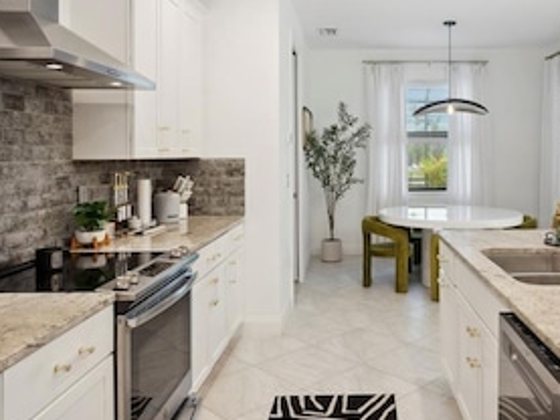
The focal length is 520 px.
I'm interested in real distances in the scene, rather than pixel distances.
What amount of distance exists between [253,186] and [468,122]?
12.0ft

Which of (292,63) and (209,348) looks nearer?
(209,348)

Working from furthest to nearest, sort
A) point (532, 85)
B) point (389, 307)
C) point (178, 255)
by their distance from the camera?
1. point (532, 85)
2. point (389, 307)
3. point (178, 255)

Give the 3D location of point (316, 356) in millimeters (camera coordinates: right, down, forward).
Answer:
(284, 969, 3672)

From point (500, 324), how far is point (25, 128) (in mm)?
2191

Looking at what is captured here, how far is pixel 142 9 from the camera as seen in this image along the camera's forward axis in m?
2.92

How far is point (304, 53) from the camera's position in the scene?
6.50 meters

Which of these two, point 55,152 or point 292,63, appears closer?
point 55,152

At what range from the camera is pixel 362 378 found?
10.8 ft

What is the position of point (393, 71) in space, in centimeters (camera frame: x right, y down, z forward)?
(150, -182, 649)

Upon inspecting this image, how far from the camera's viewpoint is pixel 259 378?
3.37 metres

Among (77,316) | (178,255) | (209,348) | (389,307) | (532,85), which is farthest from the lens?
(532,85)

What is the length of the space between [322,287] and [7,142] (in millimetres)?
3528

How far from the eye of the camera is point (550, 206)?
20.2 ft

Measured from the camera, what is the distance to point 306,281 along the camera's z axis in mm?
5648

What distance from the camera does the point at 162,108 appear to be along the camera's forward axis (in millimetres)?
3227

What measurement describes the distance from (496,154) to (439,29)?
6.69 ft

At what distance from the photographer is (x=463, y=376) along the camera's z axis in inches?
94.7

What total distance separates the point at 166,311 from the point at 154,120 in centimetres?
128

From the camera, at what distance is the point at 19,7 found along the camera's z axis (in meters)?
2.03

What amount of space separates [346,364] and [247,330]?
0.90m

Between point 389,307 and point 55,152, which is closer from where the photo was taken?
point 55,152

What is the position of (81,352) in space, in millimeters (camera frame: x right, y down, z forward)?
(-575, 416, 1759)
